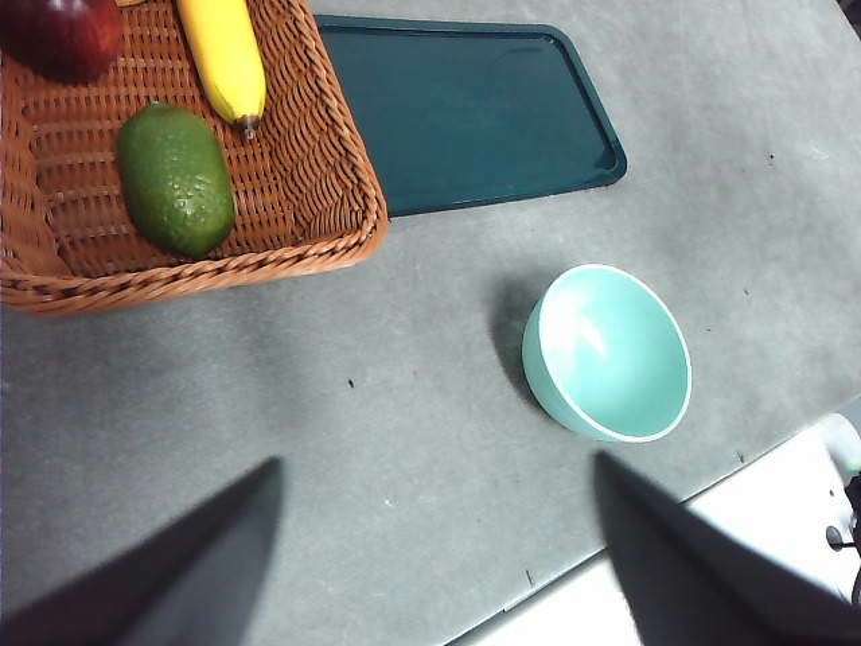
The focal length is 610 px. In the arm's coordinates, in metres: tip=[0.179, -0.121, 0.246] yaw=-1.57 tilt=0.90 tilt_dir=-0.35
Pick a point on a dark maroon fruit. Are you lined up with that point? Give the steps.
Dark maroon fruit: at (61, 32)
Spot straight below the gripper: (266, 572)
Offset right in the image ≈ -0.142 m
Offset up in the image ≈ 0.240 m
Image right, in the arm's axes = (cos(yaw), sin(yaw)) = (cos(-1.57), sin(-1.57)) = (0.001, -1.000)
Image up, in the arm's axes = (-sin(yaw), cos(yaw)) = (1.000, 0.001)
Move = offset right * image right + offset up * image up = -0.142 * (0.001, -1.000) + 0.240 * (1.000, 0.001) = (0.240, 0.142) m
Target = tip + move = (0.179, -0.121) + (0.240, 0.142) = (0.419, 0.021) m
Distance to move = sqrt(0.240^2 + 0.142^2) = 0.279 m
Lined up (within 0.02 m)? 0.279 >= 0.02, so no
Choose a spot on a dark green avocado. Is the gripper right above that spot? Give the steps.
Dark green avocado: at (176, 179)
Spot straight below the gripper: (266, 572)
Offset right in the image ≈ -0.075 m
Offset up in the image ≈ 0.170 m
Image right, in the arm's axes = (cos(yaw), sin(yaw)) = (cos(-1.57), sin(-1.57)) = (0.001, -1.000)
Image up, in the arm's axes = (-sin(yaw), cos(yaw)) = (1.000, 0.001)
Move = offset right * image right + offset up * image up = -0.075 * (0.001, -1.000) + 0.170 * (1.000, 0.001) = (0.170, 0.075) m
Target = tip + move = (0.179, -0.121) + (0.170, 0.075) = (0.349, -0.046) m
Distance to move = sqrt(0.170^2 + 0.075^2) = 0.186 m
Lined up (within 0.02 m)? 0.186 >= 0.02, so no
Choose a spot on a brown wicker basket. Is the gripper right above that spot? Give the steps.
Brown wicker basket: at (324, 176)
Spot straight below the gripper: (266, 572)
Offset right in the image ≈ -0.001 m
Offset up in the image ≈ 0.213 m
Image right, in the arm's axes = (cos(yaw), sin(yaw)) = (cos(-1.57), sin(-1.57)) = (0.001, -1.000)
Image up, in the arm's axes = (-sin(yaw), cos(yaw)) = (1.000, 0.001)
Move = offset right * image right + offset up * image up = -0.001 * (0.001, -1.000) + 0.213 * (1.000, 0.001) = (0.213, 0.001) m
Target = tip + move = (0.179, -0.121) + (0.213, 0.001) = (0.392, -0.120) m
Distance to move = sqrt(0.213^2 + 0.001^2) = 0.213 m
Lined up (within 0.02 m)? 0.213 >= 0.02, so no
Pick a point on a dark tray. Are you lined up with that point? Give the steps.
Dark tray: at (464, 113)
Spot straight below the gripper: (266, 572)
Offset right in the image ≈ 0.110 m
Offset up in the image ≈ 0.339 m
Image right, in the arm's axes = (cos(yaw), sin(yaw)) = (cos(-1.57), sin(-1.57)) = (0.001, -1.000)
Image up, in the arm's axes = (-sin(yaw), cos(yaw)) = (1.000, 0.001)
Move = offset right * image right + offset up * image up = 0.110 * (0.001, -1.000) + 0.339 * (1.000, 0.001) = (0.339, -0.110) m
Target = tip + move = (0.179, -0.121) + (0.339, -0.110) = (0.518, -0.231) m
Distance to move = sqrt(0.339^2 + (-0.110)^2) = 0.356 m
Lined up (within 0.02 m)? 0.356 >= 0.02, so no
